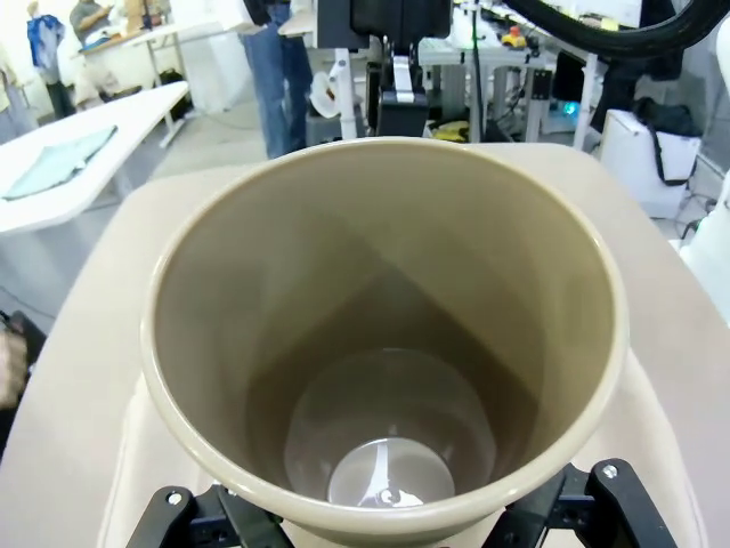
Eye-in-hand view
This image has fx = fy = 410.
How far away does point x=225, y=135 sit from the point where this was shot? Tell me briefly.
The depth is 2.75 metres.
Am I right that point x=208, y=159 is closer to the camera than point x=322, y=129, or not? Reply YES or NO.
NO
Which one is closer to the lens, point x=420, y=317 or point x=122, y=78, in this image? Tell me briefly.
Point x=420, y=317 is the nearer one.
What is the distance between the camera and point x=39, y=207? Tell me briefly.
Roughly 0.52 metres.
Where along the depth axis is point x=630, y=299, counting from the camera? Tell me briefly.
Point x=630, y=299 sits about 0.29 metres away.
Point x=225, y=135 and point x=208, y=159: distance? Tell me briefly.
My estimate is 0.36 metres.
